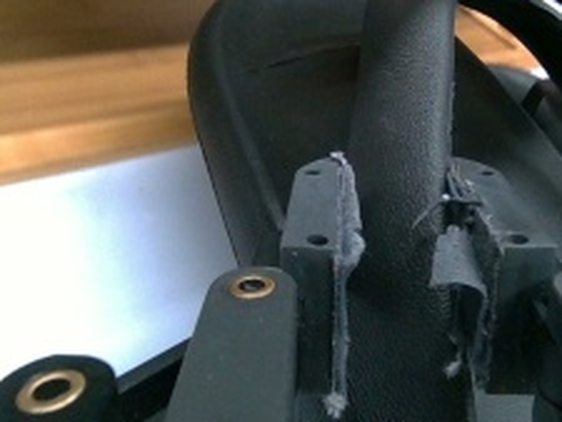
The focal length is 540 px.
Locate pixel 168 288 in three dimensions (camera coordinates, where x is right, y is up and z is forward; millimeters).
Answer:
(-43, -30, 222)

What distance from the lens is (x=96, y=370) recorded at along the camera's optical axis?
6.4cm

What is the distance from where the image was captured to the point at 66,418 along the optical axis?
0.191 ft

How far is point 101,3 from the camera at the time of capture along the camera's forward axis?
1.141ft

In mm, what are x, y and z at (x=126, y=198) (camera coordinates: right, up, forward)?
(-67, 6, 249)

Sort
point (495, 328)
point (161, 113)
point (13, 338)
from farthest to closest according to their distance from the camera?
point (161, 113) > point (13, 338) > point (495, 328)

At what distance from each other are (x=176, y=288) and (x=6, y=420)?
0.166 m

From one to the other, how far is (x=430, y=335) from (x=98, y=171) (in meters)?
0.204

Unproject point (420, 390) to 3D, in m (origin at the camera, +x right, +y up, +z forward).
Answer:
(0.022, -0.029, 0.086)

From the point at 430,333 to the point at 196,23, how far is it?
12.32 inches

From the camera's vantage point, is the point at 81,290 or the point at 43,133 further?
the point at 43,133

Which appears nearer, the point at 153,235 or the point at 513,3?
the point at 513,3

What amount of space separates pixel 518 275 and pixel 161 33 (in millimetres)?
307

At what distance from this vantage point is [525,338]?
7.7 cm

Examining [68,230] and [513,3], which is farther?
[68,230]

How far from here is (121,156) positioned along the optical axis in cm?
26.3

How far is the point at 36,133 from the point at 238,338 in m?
0.220

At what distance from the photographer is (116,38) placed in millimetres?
324

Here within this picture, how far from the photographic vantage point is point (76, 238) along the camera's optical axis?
230 millimetres

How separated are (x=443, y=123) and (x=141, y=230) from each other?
15.4 cm

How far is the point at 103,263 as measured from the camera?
225 millimetres

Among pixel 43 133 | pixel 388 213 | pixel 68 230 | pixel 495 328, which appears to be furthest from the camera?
pixel 43 133

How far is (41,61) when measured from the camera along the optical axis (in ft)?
0.969
